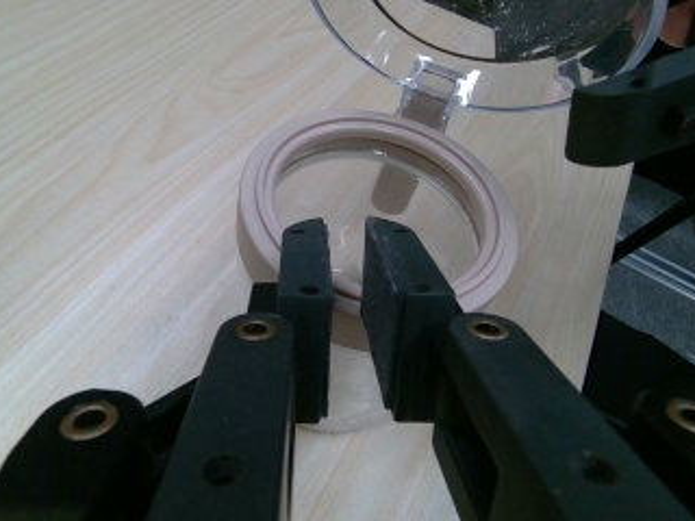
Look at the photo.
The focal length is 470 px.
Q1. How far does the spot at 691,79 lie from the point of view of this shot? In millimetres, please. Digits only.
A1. 107

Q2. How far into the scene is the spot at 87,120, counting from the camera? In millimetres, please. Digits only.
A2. 259

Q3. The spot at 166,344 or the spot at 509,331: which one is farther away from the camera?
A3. spot at 166,344

